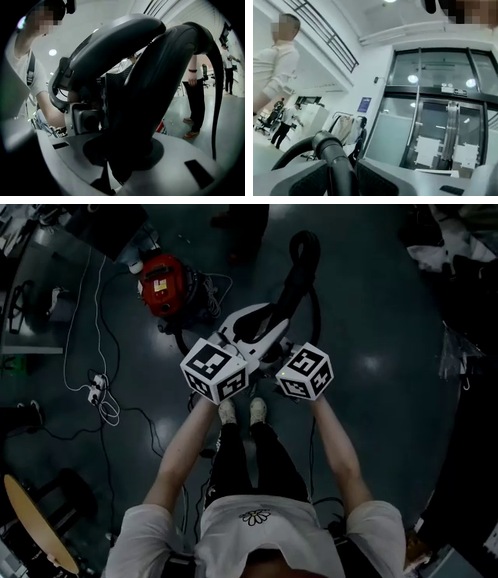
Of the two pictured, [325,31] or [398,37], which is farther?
[398,37]

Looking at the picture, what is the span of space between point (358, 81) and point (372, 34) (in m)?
2.074

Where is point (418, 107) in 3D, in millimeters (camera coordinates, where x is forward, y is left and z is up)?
(2481, -1056, -216)

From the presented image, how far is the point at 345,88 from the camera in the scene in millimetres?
3014

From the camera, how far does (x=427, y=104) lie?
96.31 inches

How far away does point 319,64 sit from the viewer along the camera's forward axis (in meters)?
2.199

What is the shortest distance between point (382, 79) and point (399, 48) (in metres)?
1.729

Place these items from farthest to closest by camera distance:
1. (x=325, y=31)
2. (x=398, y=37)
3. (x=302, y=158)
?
(x=398, y=37) > (x=325, y=31) > (x=302, y=158)

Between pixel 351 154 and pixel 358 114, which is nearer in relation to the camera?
pixel 351 154

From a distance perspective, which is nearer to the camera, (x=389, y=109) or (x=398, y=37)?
(x=389, y=109)

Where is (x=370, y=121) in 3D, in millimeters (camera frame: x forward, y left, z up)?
(2429, 114, -576)

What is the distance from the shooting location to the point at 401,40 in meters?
3.539

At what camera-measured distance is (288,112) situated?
6.420 ft

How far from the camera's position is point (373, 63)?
11.308 ft

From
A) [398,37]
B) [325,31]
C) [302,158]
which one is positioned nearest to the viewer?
[302,158]

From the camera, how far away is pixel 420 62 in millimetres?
3112

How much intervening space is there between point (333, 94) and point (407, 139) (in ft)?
9.346

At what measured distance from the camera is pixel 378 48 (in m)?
3.858

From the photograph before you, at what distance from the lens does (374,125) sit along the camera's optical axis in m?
2.613

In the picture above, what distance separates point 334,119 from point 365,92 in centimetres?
116.8

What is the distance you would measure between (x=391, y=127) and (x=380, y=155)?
0.732 meters

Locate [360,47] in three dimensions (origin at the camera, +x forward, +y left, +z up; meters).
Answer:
(4.039, 0.527, 2.159)

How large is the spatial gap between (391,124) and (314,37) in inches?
111.25
